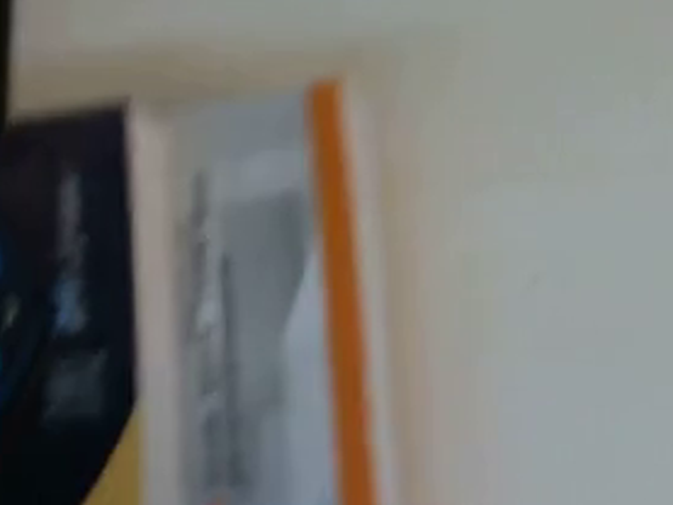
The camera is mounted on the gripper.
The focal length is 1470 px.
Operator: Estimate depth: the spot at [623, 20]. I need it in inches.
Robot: roughly 13.4 inches
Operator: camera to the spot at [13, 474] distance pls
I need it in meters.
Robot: roughly 0.321 meters
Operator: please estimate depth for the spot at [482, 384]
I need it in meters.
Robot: roughly 0.321 meters
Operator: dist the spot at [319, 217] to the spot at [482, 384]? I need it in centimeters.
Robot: roughly 5.1 centimeters
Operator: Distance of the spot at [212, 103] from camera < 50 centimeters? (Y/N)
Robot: Y
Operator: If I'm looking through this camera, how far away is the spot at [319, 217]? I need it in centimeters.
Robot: roughly 31.8 centimeters
